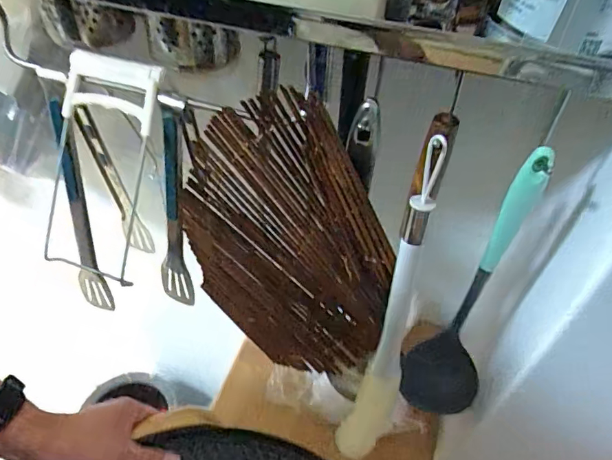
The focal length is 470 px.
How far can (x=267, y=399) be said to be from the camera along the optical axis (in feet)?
2.090

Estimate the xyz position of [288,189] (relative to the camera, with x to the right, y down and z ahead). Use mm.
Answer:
(-15, -34, 392)

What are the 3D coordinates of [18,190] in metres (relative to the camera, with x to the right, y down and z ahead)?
(-0.531, -0.073, 0.866)

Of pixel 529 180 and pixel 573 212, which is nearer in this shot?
pixel 529 180

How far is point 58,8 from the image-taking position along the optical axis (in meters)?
0.387

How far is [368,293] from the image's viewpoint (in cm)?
42.9

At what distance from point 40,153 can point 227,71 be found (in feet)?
0.974

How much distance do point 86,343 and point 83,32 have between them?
82.8 centimetres

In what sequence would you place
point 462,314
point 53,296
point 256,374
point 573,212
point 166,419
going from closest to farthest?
point 573,212 < point 462,314 < point 166,419 < point 256,374 < point 53,296

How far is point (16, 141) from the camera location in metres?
0.533

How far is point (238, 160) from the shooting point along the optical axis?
0.386 m

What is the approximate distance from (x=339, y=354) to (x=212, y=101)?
0.300 meters

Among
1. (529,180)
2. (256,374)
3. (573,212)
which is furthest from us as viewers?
(256,374)

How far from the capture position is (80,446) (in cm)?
43.7

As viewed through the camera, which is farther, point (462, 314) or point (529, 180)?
point (462, 314)

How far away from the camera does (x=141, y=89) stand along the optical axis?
1.237 feet

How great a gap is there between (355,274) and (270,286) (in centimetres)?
9.5

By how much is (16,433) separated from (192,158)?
0.962 feet

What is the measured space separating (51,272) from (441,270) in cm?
80.9

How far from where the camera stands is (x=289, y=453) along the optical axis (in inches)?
19.17

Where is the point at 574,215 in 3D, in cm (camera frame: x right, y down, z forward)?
(21.0, -1.1, 36.7)

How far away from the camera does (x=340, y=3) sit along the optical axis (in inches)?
11.33

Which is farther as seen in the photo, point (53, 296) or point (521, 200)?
point (53, 296)
